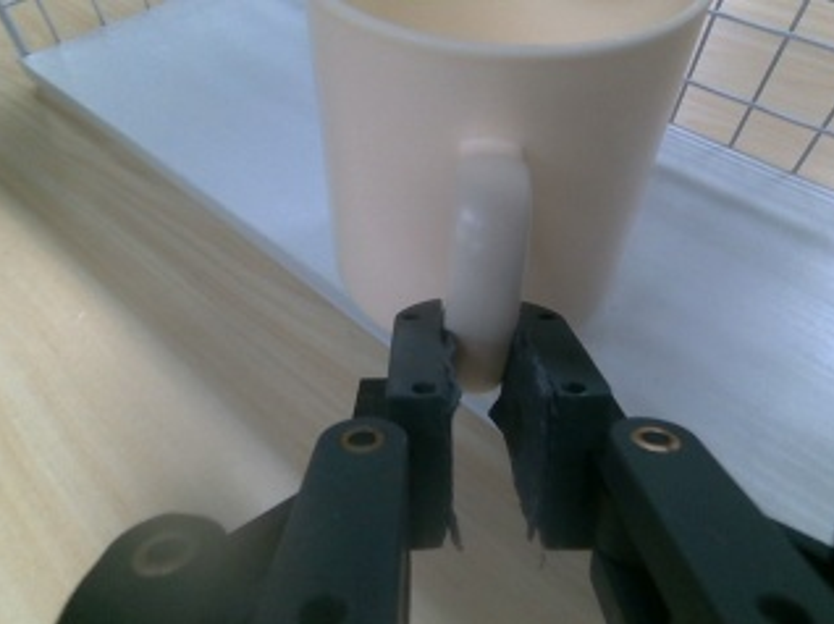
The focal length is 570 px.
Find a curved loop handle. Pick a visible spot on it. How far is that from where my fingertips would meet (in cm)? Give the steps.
Where the fingertips would meet: pixel (469, 347), depth ≈ 11.2 cm
Curved loop handle: pixel (491, 179), depth ≈ 8.3 cm
Forward = object depth - fingertip depth = 8.3 - 11.2 = -2.9 cm
Right of the fingertips ≈ 0.1 cm
Down from the fingertips ≈ -2.6 cm
Distance = √(forward² + right² + down²) = √((-2.9)² + 0.1² + (-2.6)²) = 3.9 cm
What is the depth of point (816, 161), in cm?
24.4
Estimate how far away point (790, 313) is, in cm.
17.6
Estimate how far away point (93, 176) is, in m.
0.238
